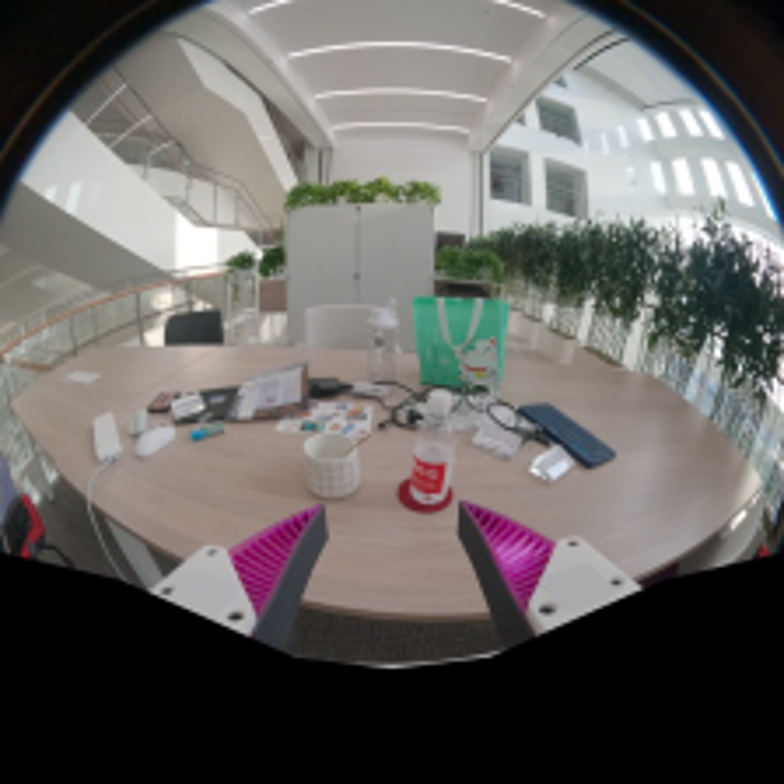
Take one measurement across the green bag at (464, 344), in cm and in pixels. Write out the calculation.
True span ≈ 23.1 cm
Opposite edges: (418, 344), (502, 344)
Span in the image = 502 - 418 = 84 px
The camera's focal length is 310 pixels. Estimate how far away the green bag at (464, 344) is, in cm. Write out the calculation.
Distance from the camera = focal length * true span / span in the image = 310 * 23.1 / 84 = 85.2 cm
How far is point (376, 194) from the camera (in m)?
2.652
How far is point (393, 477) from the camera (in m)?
0.509
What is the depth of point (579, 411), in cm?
75.9
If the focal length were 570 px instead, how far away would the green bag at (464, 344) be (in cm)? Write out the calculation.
Distance from the camera = focal length * true span / span in the image = 570 * 23.1 / 84 = 156.8 cm
